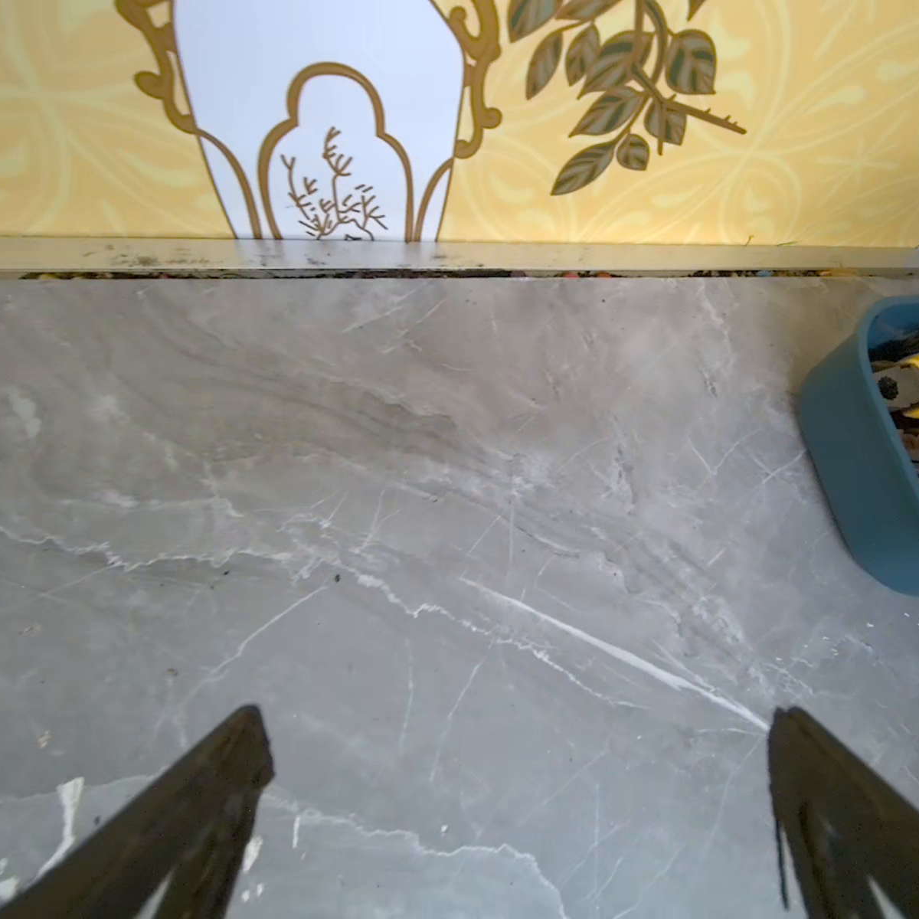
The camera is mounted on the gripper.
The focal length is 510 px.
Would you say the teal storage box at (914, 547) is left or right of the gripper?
right
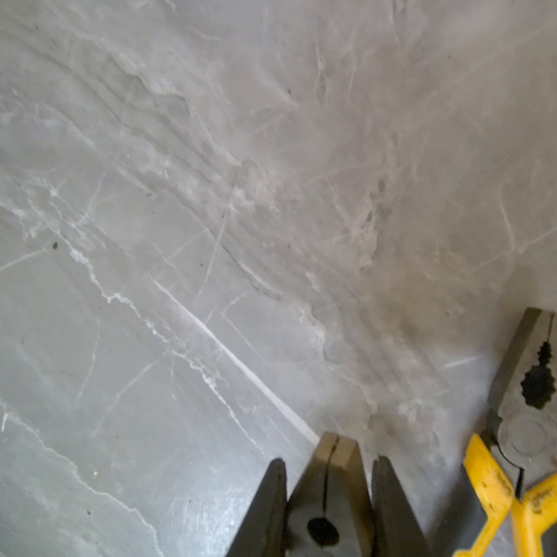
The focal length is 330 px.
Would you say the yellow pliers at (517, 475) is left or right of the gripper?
right
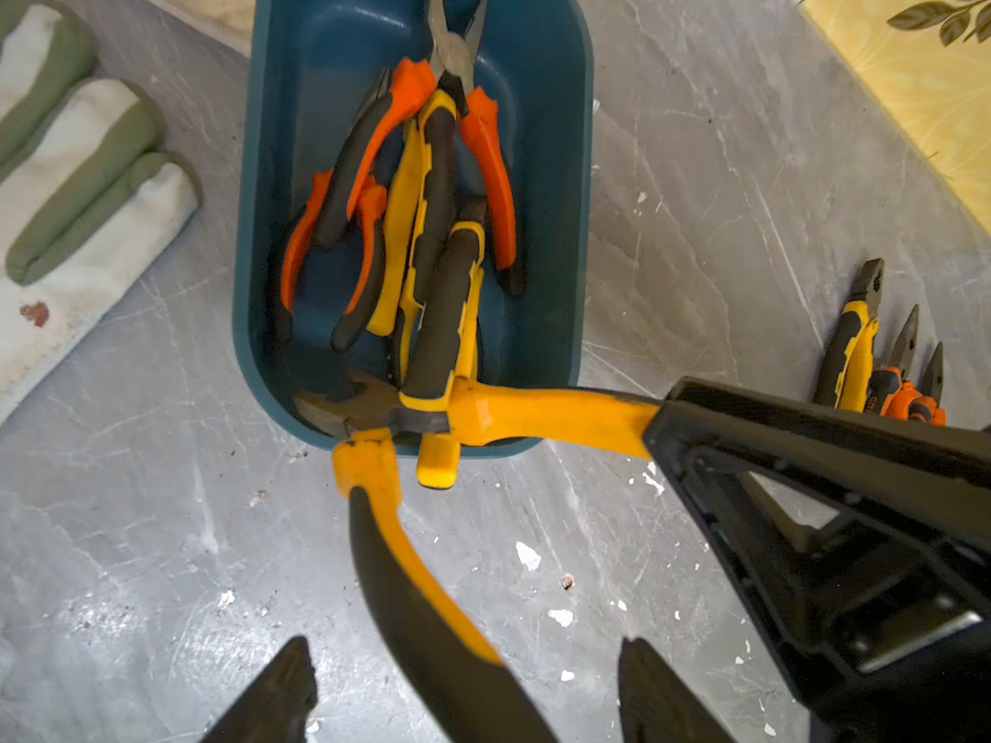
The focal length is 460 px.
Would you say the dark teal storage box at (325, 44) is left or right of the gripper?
left
